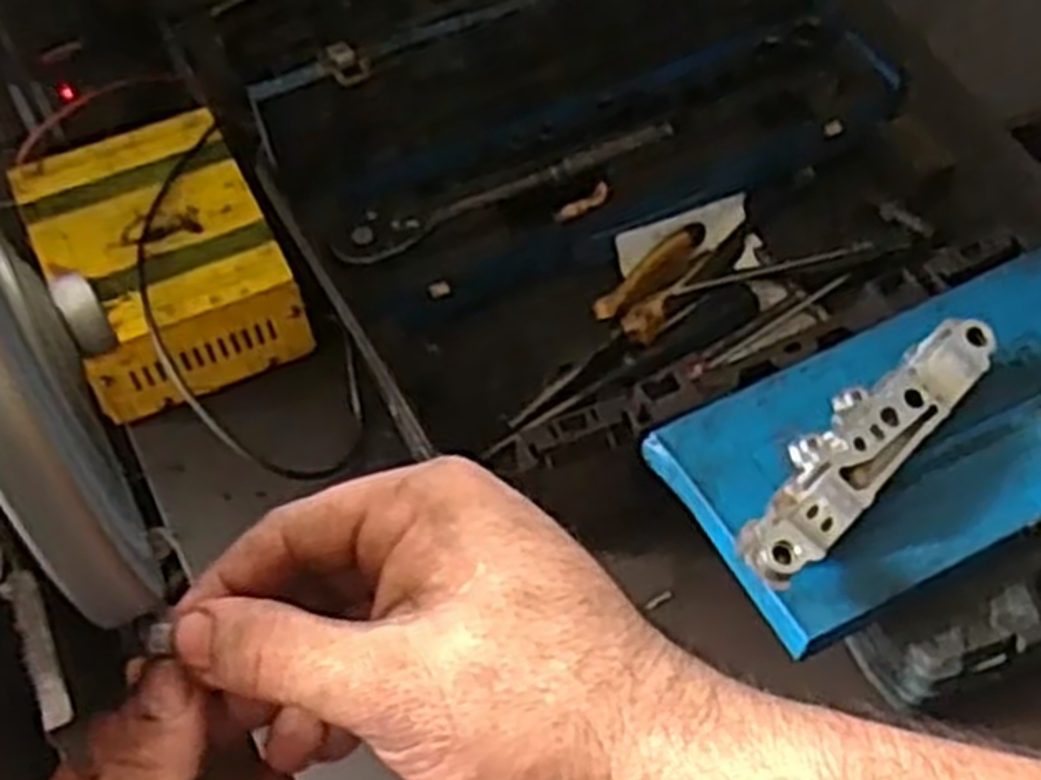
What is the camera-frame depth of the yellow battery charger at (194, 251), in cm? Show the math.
Edge pixels: (114, 135), (214, 392)
Actual span across the line of sight ≈ 17.7 cm
Span in the image = √((214 - 114)² + (392 - 135)²) = 276 px
Focal length ≈ 1180 px
Distance = focal length · actual span / span in the image = 1180 · 17.7 / 276 = 75.7 cm
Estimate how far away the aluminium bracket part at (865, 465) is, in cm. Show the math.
Edge pixels: (973, 318), (748, 566)
Actual span across the line of sight ≈ 17.3 cm
Span in the image = √((973 - 748)² + (566 - 318)²) = 335 px
Distance = focal length · actual span / span in the image = 1180 · 17.3 / 335 = 60.9 cm
